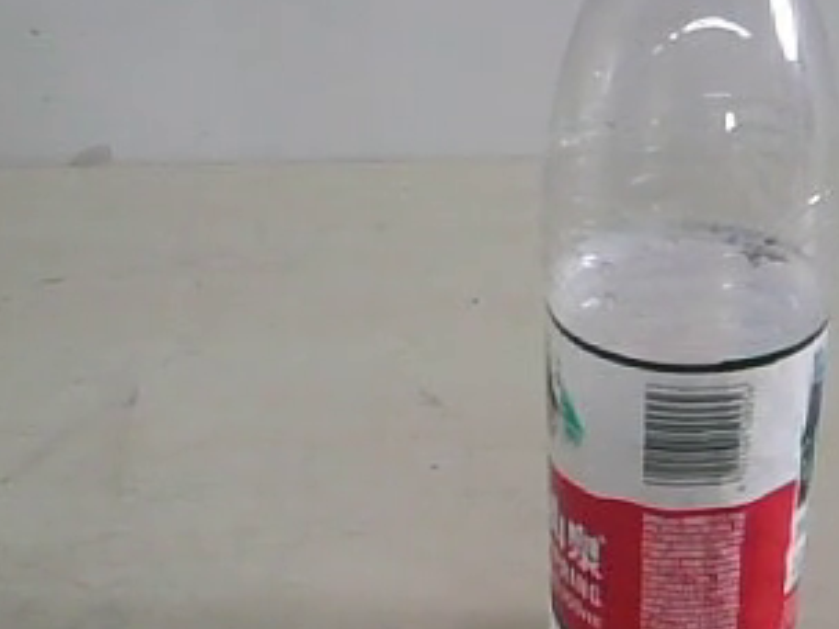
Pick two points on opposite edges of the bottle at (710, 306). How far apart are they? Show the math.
Physical size ≈ 6.3 cm
Edge pixels: (547, 306), (826, 306)
Size in the image = 826 - 547 = 279 px
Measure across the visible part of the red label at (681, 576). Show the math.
Physical size ≈ 5.9 cm
Edge pixels: (553, 574), (788, 579)
Size in the image = √((788 - 553)² + (579 - 574)²) = 235 px
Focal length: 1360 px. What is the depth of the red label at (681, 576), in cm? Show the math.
Depth = focal length × physical size / size in the image = 1360 × 5.9 / 235 = 34.1 cm
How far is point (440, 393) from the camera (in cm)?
50.2
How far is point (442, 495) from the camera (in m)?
0.447
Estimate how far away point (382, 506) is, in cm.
44.3
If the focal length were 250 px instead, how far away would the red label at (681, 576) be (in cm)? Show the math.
Depth = focal length × physical size / size in the image = 250 × 5.9 / 235 = 6.3 cm
